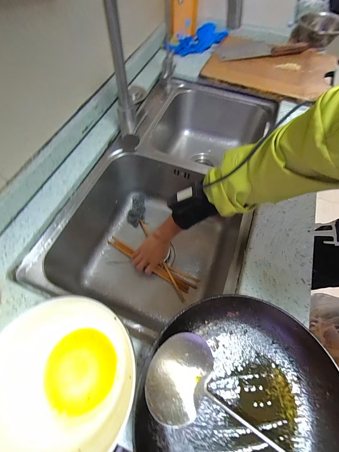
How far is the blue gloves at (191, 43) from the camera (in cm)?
73.1
